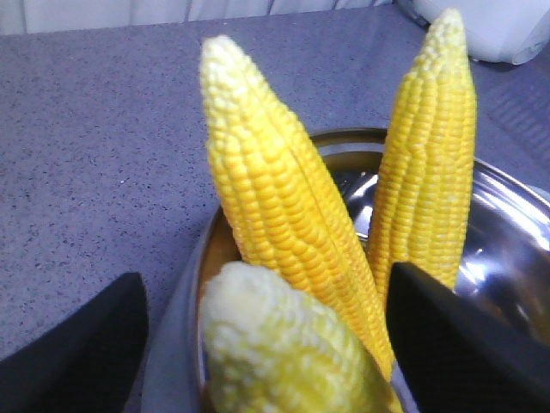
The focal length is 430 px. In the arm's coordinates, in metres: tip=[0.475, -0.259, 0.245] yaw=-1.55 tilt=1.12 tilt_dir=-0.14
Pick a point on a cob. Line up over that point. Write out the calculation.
Cob: pixel (423, 195)
Where the gripper would land: below the image
Error right in the image ≈ 0.094 m
Error up in the image ≈ 0.081 m
Image right, in the arm's axes = (cos(yaw), sin(yaw)) = (cos(-1.55), sin(-1.55)) = (0.021, -1.000)
Image up, in the arm's axes = (-sin(yaw), cos(yaw)) = (1.000, 0.021)
Move = error right · image right + error up · image up = 0.094 · (0.021, -1.000) + 0.081 · (1.000, 0.021) = (0.083, -0.092) m
Target = tip + move = (0.475, -0.259) + (0.083, -0.092) = (0.558, -0.351) m
Distance to move = √(0.083² + (-0.092)²) = 0.124 m
Lined up before moving (within 0.02 m)? 0.124 ≥ 0.02, so no
